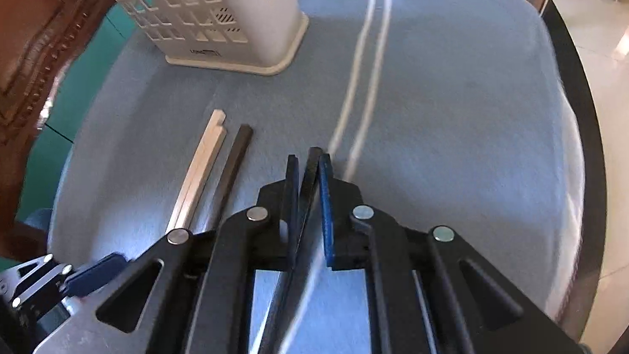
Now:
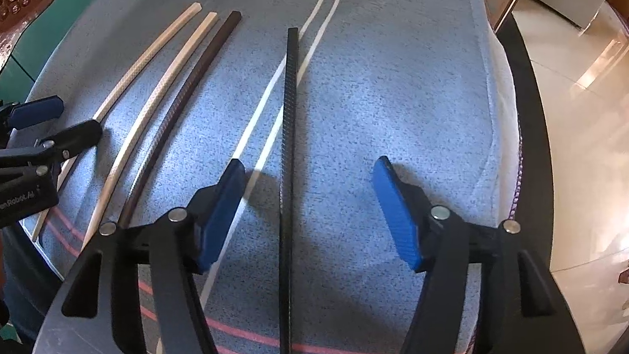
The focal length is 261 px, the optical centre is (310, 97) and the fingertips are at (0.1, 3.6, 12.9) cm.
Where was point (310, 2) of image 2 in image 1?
[336, 99]
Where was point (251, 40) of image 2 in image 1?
[270, 171]
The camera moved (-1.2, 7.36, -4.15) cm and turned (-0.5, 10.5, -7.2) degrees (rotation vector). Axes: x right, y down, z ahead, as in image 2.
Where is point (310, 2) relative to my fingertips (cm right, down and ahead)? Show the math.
Match in image 1: (336, 99)
Lens distortion: small
Without the rotation = (336, 99) rotated by (0.5, -10.5, 7.2) degrees = (288, 97)
Shift in y = 97 - 2 = 95 px
Pixels from centre = 97 - 97 = 0 px
Depth = (focal length · move down - pixels from centre · move ahead) / shift = (261 · 7.36 - 0 · (-4.15)) / 95 = (1920.96 - 0) / 95 = 1920.96 / 95 = 20.2 cm
Right of the camera ≈ 0.0 cm
Down from the camera ≈ -7.7 cm
From the fingertips = (right, down, depth) - fingertips = (0.0, -7.7, 20.2) - (0.1, 3.6, 12.9) = (-0.1, -11.3, 7.3) cm
Between the fingers? no
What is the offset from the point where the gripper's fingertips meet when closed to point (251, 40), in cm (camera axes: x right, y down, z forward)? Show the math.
Match in image 1: (270, 171)
Lens distortion: small
Without the rotation = (270, 171) rotated by (0.5, -10.5, 7.2) degrees = (210, 163)
Shift in y = 163 - 40 = 123 px
Pixels from centre = 163 - 97 = 66 px
Depth = (focal length · move down - pixels from centre · move ahead) / shift = (261 · 7.36 - 66 · (-4.15)) / 123 = (1920.96 - (-273.9)) / 123 = 2194.86 / 123 = 17.8 cm
Right of the camera = (x - centre x) · depth / focal length = (251 - 310) · 17.8 / 261 = -4.0 cm
Down from the camera = (y - centre y) · depth / focal length = (40 - 97) · 17.8 / 261 = -3.9 cm
From the fingertips = (right, down, depth) - fingertips = (-4.0, -3.9, 17.8) - (0.1, 3.6, 12.9) = (-4.1, -7.5, 4.9) cm
Between the fingers? no
